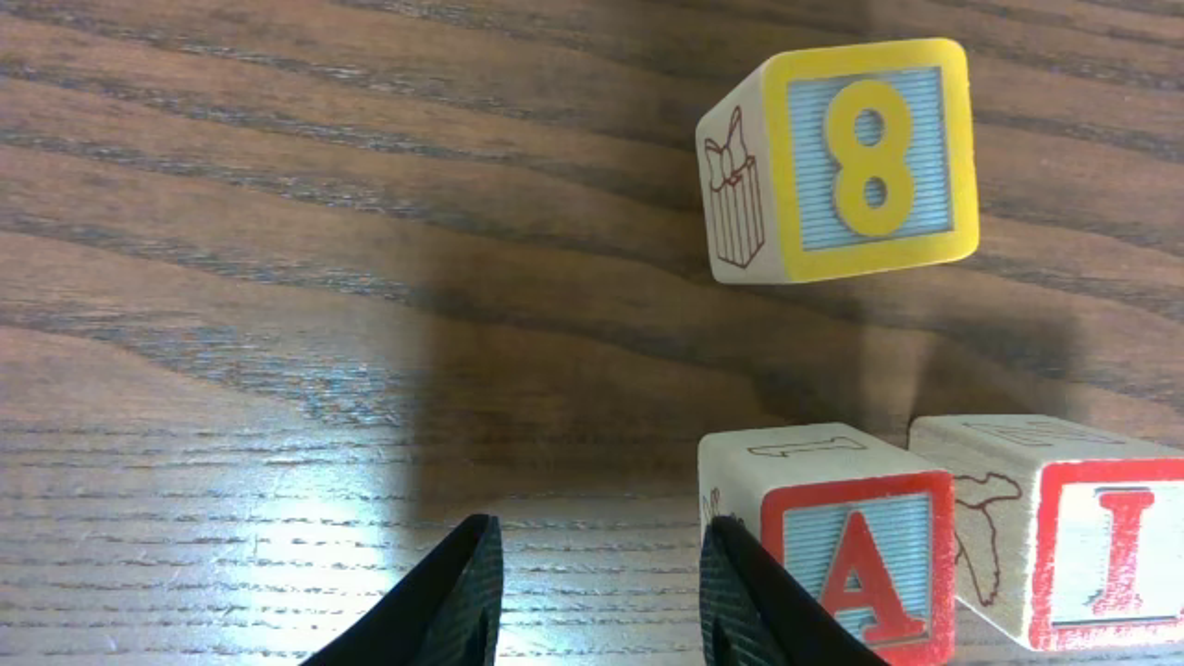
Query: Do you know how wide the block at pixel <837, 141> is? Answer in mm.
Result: 39 millimetres
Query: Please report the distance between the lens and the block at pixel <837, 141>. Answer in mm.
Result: 79 millimetres
